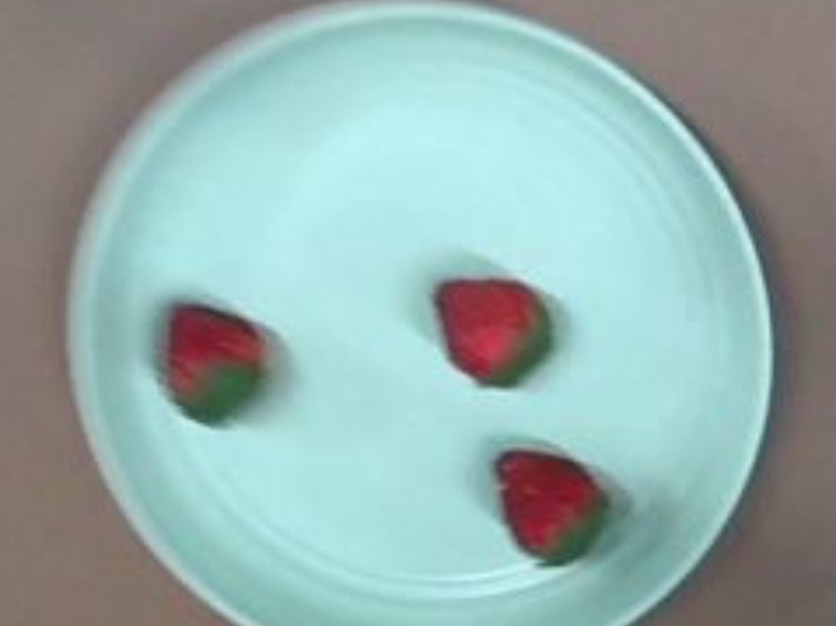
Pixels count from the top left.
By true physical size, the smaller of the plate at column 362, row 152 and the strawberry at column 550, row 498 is the strawberry.
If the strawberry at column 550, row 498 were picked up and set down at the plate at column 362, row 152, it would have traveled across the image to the left.
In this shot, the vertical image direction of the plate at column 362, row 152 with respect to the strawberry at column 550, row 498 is up.
